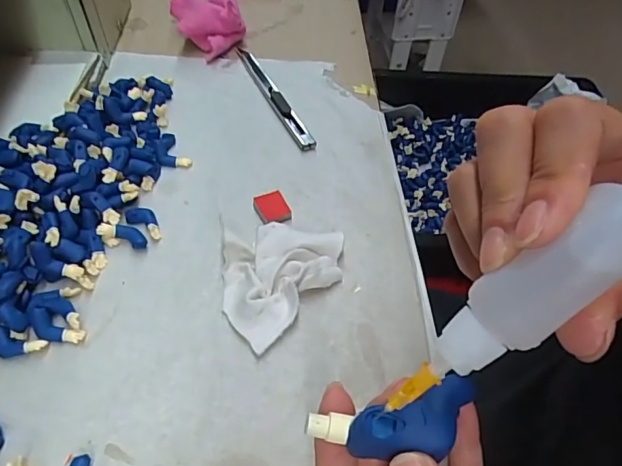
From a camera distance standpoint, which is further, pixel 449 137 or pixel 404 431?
pixel 449 137

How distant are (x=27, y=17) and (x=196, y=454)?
327 mm

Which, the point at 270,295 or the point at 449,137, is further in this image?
the point at 449,137

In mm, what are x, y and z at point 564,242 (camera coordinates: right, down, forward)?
(66, 2, 123)

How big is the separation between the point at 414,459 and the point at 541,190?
8.8cm

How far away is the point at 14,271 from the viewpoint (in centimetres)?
24.7

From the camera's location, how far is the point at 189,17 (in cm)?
38.7

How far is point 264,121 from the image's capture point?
1.175ft

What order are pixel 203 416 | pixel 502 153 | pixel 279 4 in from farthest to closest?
pixel 279 4
pixel 203 416
pixel 502 153

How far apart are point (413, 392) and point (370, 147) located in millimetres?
230

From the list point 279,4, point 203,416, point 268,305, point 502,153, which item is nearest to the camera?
point 502,153

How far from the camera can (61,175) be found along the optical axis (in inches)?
10.98

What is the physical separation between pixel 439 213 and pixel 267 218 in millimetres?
359

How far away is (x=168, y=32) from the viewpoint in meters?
0.437

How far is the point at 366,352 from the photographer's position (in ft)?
0.820

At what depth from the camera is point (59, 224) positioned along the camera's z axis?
0.267 meters

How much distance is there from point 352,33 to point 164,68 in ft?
0.553

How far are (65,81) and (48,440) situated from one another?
0.246 metres

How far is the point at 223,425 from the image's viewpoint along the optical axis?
0.734ft

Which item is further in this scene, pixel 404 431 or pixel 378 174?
pixel 378 174

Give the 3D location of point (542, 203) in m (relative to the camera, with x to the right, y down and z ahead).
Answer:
(0.063, -0.008, 0.129)

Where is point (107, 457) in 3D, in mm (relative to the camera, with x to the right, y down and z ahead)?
(-91, 100, 214)

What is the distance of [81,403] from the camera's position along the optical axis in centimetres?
22.9
